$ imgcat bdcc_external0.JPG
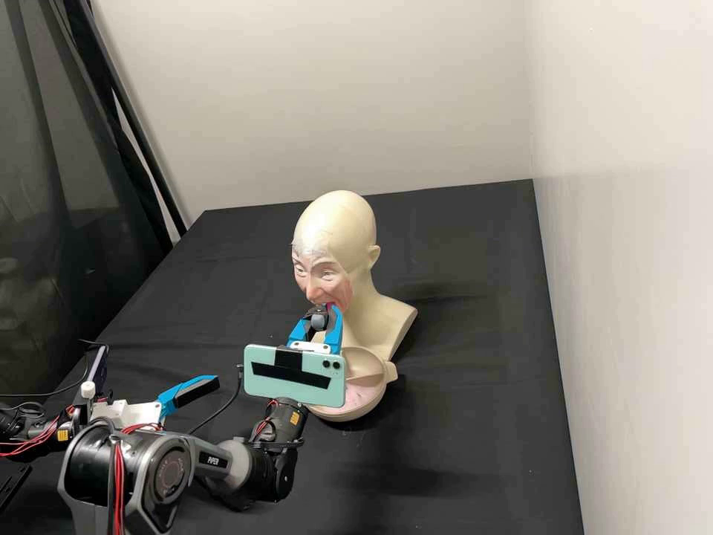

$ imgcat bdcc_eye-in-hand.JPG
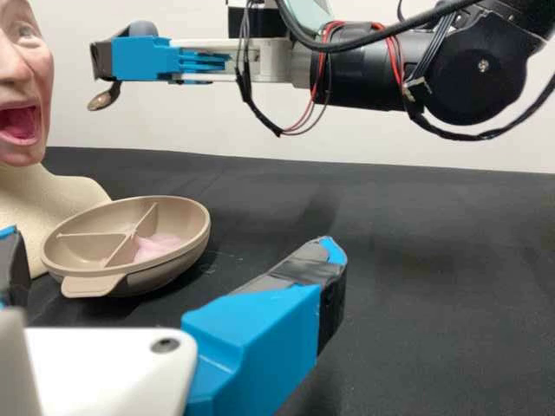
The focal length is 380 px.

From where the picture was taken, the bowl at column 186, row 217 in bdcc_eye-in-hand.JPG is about 48.4 cm away.
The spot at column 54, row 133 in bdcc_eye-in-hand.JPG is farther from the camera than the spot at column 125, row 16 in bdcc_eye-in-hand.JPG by 18.2 cm.
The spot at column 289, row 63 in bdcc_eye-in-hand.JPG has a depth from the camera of 33.2 cm.
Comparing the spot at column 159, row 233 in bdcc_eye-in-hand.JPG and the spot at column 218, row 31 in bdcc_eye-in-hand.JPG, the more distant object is the spot at column 218, row 31 in bdcc_eye-in-hand.JPG.
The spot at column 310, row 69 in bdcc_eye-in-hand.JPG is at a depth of 32.3 cm.
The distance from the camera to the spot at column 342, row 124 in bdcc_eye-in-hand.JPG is 68.4 cm.
